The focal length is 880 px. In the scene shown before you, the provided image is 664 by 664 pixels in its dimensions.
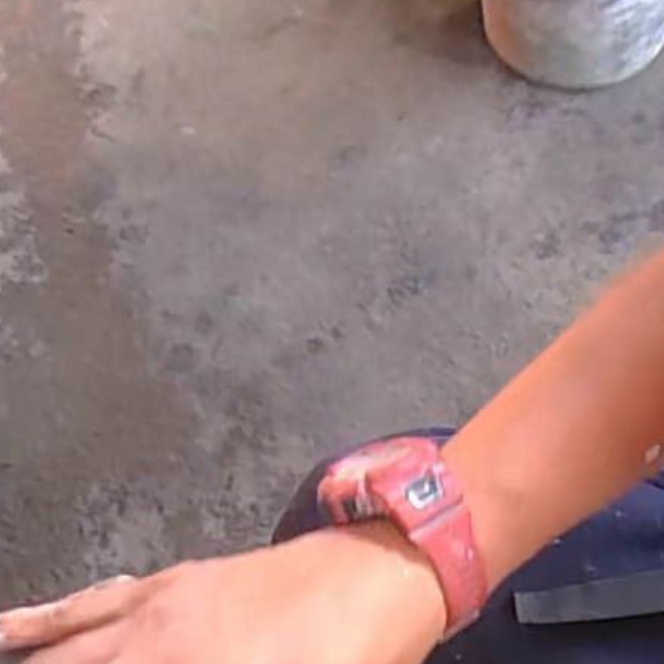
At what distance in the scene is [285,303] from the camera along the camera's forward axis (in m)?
1.068

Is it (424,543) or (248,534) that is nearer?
(424,543)

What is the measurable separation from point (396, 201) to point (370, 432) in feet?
1.021

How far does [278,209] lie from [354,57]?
235mm

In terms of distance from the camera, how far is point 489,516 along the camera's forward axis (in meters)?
0.343

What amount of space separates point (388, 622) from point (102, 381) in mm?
803

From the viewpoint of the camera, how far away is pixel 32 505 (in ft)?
3.283

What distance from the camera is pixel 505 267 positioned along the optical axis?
3.411 ft

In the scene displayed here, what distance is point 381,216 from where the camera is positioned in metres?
1.111

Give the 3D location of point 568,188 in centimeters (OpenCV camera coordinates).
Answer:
(29.5, -17.9, 107.0)

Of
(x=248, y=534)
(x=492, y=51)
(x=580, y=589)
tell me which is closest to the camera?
(x=580, y=589)

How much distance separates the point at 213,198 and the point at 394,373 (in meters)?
0.342

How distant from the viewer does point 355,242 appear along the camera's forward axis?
3.608 ft

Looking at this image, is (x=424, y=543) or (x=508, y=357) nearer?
(x=424, y=543)

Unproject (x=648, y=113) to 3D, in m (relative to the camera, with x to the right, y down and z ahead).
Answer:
(0.408, -0.283, 1.097)

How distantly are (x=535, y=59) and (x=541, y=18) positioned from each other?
67 mm

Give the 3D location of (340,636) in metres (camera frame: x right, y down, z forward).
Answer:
(0.004, 0.108, 0.310)

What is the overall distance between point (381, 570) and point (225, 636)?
61 millimetres

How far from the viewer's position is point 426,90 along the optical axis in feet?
3.824

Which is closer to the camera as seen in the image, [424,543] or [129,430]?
[424,543]

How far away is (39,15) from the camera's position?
1.356 m

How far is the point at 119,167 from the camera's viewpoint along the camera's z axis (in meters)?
1.213

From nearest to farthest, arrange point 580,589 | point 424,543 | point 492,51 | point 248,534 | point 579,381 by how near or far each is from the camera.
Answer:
point 424,543, point 579,381, point 580,589, point 248,534, point 492,51
